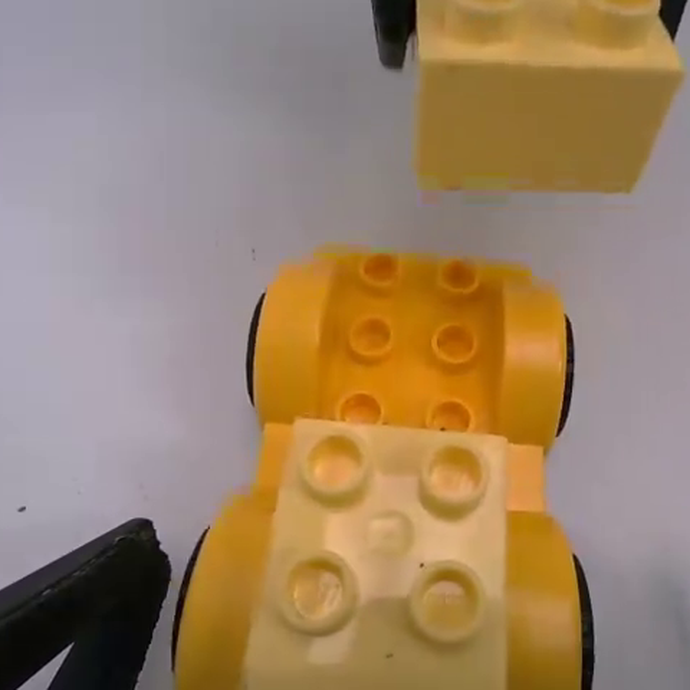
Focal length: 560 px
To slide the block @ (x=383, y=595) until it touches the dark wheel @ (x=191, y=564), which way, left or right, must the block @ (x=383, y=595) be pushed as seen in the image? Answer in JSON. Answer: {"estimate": "left"}
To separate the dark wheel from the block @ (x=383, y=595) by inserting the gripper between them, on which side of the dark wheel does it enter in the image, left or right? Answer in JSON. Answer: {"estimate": "right"}
